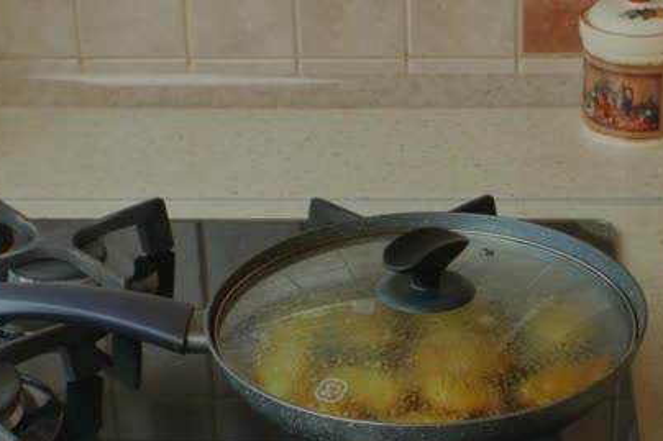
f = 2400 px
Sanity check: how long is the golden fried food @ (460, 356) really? 0.06 metres
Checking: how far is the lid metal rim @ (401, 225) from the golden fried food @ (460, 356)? 0.19 metres
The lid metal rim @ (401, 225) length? 0.28 metres
